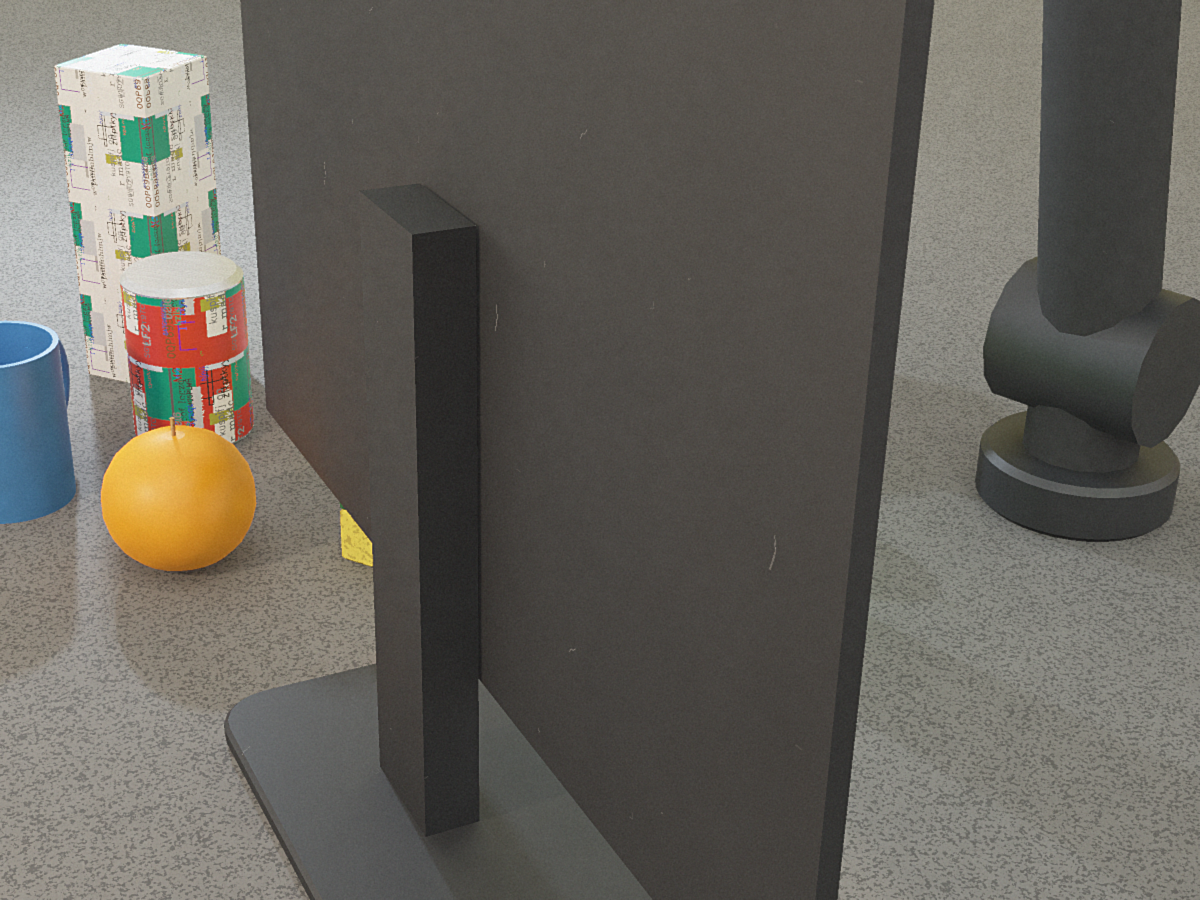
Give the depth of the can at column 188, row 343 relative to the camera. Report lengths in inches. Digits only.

41.6

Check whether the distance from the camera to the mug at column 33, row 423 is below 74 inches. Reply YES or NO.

YES

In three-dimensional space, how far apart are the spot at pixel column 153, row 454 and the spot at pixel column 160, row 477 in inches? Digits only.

0.6

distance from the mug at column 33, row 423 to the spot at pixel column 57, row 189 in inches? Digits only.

24.6

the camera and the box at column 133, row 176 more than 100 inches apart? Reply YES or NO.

NO

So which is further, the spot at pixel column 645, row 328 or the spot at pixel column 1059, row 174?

spot at pixel column 1059, row 174

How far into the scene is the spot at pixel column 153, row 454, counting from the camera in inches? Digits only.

36.6

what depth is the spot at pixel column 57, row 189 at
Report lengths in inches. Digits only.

61.3

